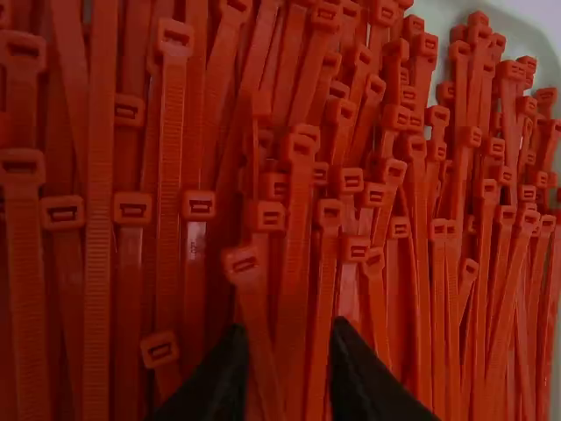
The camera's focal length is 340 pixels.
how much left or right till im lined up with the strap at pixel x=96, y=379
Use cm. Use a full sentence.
Compared with the fingertips, the strap at pixel x=96, y=379 sits off to the side by 4.8 cm to the left.

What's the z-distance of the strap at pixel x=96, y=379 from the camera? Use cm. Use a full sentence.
The strap at pixel x=96, y=379 sits 8.4 cm from the camera.

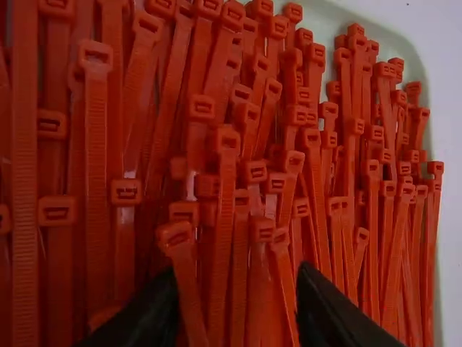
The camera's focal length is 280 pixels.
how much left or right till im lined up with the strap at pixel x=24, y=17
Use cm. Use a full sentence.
Compared with the fingertips, the strap at pixel x=24, y=17 sits off to the side by 6.1 cm to the left.

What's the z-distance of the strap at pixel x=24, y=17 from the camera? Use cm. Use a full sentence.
The strap at pixel x=24, y=17 sits 7.9 cm from the camera.

